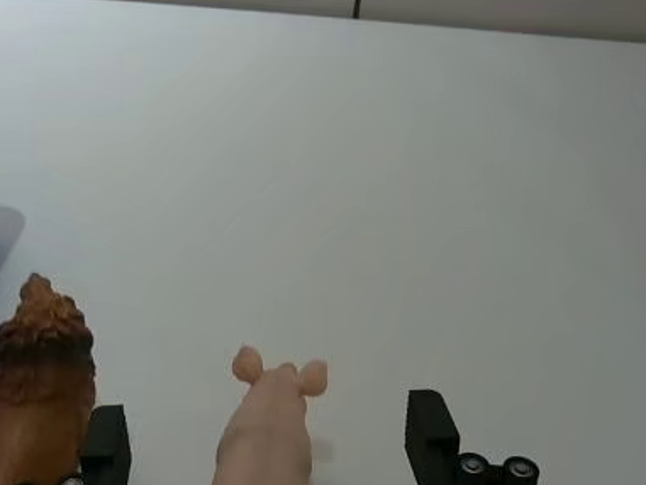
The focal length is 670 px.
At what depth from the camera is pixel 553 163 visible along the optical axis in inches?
15.81

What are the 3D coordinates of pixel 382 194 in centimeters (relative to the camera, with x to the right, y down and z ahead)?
(3.1, -2.6, 36.3)

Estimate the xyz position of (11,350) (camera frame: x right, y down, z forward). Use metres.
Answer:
(-0.090, 0.031, 0.184)

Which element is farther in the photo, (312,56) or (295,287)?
(312,56)

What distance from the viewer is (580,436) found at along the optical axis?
0.264 metres

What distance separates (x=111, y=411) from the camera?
16.4cm

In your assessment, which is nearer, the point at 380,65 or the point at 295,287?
the point at 295,287

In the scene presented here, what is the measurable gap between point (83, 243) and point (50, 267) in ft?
0.069

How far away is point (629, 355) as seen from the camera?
299 millimetres

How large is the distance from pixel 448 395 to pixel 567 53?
33.0cm

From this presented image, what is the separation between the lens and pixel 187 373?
263mm

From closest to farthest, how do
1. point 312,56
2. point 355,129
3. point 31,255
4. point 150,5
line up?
point 31,255 < point 355,129 < point 312,56 < point 150,5

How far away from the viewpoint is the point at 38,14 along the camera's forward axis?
1.537ft

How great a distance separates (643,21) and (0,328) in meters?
0.512

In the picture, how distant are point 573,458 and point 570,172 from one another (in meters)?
0.191

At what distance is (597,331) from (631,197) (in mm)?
113

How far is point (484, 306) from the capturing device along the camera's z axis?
31.1 centimetres

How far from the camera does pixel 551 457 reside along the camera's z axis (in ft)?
0.840

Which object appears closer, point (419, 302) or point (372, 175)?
point (419, 302)

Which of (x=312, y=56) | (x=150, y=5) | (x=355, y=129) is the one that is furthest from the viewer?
(x=150, y=5)

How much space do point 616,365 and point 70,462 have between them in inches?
8.79

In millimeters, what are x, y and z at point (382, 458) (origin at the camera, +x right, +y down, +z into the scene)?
(21, 79, 246)

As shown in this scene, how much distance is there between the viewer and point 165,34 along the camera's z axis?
464 mm
